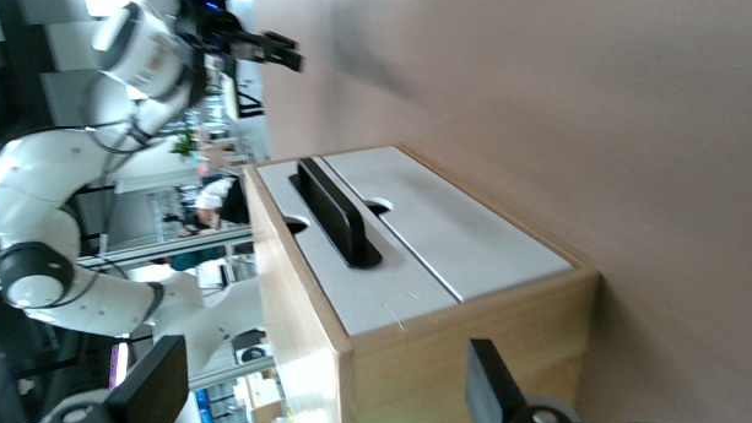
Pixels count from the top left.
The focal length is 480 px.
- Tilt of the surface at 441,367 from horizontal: 90 degrees
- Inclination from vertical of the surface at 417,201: 0 degrees
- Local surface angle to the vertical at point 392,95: 90 degrees
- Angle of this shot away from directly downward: 70 degrees
